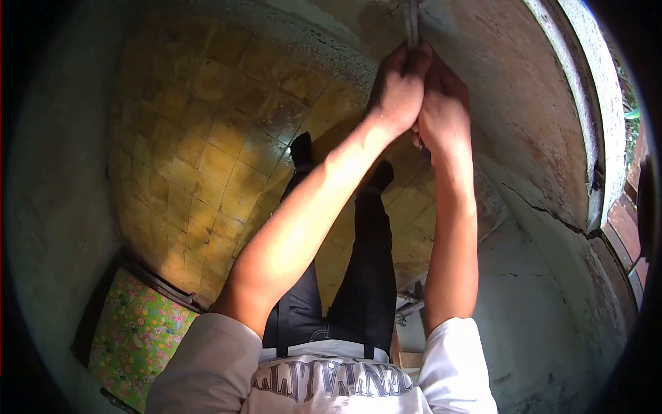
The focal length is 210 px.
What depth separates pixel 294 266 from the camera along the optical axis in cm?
23.7

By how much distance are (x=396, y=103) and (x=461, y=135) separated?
0.072 m

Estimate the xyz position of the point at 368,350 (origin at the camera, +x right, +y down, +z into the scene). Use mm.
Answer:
(85, 324, 401)

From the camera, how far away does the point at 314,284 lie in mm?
561

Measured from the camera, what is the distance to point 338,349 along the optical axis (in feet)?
1.252

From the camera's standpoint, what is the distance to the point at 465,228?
20.1cm

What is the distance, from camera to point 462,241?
20.8cm

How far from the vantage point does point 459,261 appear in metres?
0.218

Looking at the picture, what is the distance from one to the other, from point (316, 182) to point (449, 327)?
0.865ft

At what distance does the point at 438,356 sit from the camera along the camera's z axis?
0.654 ft

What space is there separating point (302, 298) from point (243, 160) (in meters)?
0.781

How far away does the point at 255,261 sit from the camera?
0.221 m

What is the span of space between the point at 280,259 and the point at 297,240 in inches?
1.12

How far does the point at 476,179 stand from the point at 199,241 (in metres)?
1.907

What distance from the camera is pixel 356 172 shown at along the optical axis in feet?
0.711

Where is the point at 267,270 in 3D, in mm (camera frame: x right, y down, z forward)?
(-70, 68, 219)

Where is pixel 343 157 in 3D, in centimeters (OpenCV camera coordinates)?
(1.3, -5.2, 21.0)
